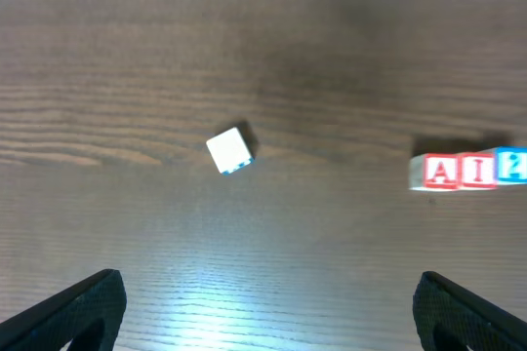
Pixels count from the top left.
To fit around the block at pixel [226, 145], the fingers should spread three centimetres.
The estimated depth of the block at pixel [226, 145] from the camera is twenty-seven centimetres.
